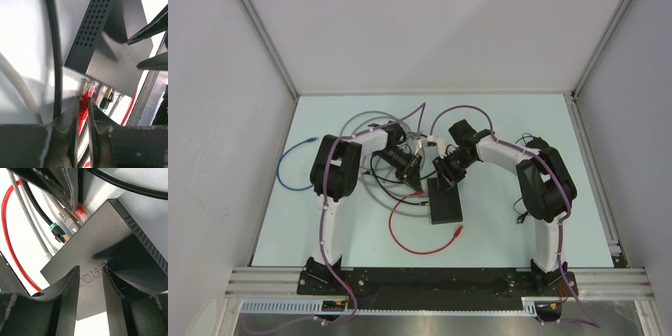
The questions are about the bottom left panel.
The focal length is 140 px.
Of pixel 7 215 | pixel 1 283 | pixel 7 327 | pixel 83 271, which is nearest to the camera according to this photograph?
pixel 7 327

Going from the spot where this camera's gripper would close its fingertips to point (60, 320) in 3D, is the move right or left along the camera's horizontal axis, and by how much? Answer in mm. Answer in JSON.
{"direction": "left", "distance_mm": 19}

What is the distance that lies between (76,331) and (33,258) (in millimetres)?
170

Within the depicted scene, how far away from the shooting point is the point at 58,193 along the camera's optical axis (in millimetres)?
133

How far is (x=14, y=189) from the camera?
0.211 meters

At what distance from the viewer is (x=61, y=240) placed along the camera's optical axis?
182 millimetres

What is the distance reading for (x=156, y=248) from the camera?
0.136 meters

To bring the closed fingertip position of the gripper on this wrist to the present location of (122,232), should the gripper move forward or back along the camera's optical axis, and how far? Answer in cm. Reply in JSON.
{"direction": "back", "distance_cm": 2.3}

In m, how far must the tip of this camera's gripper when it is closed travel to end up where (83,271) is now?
0.025

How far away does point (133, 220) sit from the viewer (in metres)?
0.137

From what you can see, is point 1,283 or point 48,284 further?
point 1,283

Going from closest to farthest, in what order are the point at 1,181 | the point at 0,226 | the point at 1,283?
1. the point at 1,181
2. the point at 0,226
3. the point at 1,283

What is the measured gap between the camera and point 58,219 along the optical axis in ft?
0.645

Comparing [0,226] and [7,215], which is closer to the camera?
[7,215]

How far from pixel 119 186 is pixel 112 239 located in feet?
0.168

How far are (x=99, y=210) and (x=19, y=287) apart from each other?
0.986 ft

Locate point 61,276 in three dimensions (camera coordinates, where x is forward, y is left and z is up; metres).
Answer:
(0.199, 0.032, -0.035)

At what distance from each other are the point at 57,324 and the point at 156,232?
12.1 centimetres

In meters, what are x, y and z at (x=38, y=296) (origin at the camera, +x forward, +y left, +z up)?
(0.070, 0.023, -0.023)

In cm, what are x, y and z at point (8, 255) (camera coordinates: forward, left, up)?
(32.0, 17.2, -0.9)

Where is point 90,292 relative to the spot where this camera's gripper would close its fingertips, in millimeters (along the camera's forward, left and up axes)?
(29, -1, -34)

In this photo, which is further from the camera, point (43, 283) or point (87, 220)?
point (43, 283)

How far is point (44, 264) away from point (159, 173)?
21.9cm

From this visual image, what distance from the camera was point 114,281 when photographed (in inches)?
3.76

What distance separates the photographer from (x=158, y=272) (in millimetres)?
120

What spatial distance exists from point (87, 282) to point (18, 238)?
175 mm

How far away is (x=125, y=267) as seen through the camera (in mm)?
137
